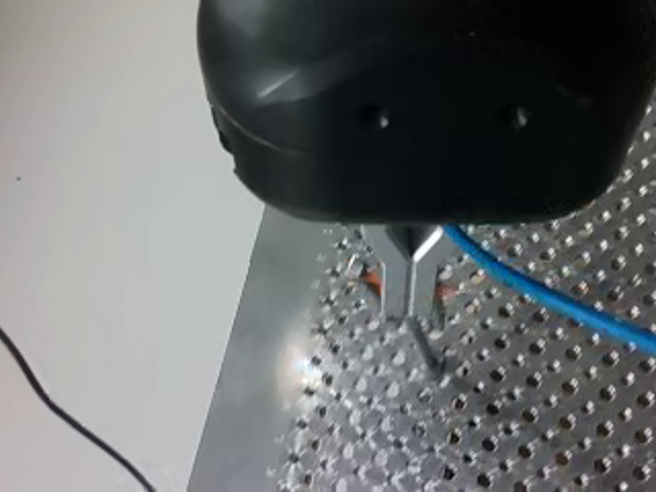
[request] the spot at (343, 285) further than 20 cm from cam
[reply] yes
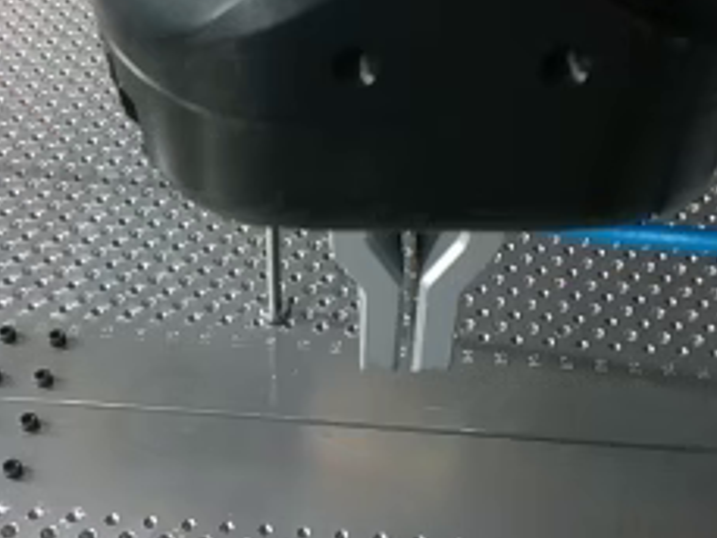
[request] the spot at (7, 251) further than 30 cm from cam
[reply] yes
